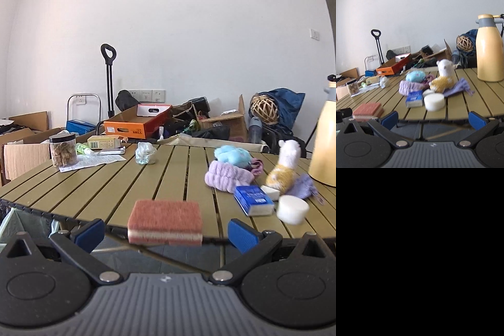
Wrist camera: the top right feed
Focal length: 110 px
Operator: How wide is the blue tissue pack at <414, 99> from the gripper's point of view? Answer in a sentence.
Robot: It measures about 5.7 cm.
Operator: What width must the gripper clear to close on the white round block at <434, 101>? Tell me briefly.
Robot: Maybe 6.1 cm.
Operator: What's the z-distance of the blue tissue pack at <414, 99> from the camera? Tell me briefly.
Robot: Looks like 34.4 cm.
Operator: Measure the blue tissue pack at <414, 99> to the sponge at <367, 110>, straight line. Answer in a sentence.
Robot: It's about 16.3 cm.
